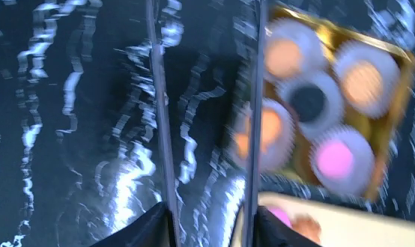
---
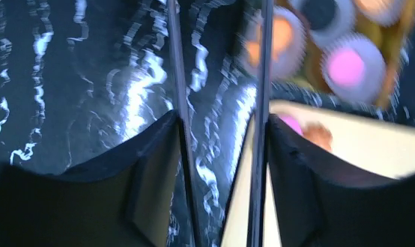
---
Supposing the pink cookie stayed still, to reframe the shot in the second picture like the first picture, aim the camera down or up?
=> up
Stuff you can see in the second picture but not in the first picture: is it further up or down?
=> down
